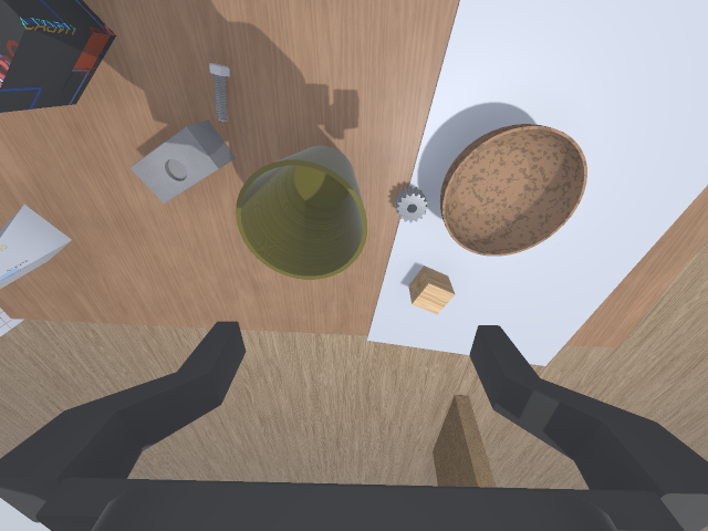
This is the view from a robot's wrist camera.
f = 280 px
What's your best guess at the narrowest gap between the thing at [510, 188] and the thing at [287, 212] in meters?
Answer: 0.061 meters
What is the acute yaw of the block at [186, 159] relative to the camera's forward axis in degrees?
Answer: 58°
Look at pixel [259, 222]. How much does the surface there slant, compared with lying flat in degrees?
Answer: 82°
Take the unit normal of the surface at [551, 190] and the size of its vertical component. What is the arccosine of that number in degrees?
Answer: 60°
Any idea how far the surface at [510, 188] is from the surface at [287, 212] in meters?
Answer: 0.190 meters
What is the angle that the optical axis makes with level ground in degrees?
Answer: 55°
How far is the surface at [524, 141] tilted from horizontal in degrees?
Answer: 46°
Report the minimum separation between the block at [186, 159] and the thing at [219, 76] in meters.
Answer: 0.010 meters
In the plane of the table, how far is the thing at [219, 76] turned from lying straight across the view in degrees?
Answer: 78°
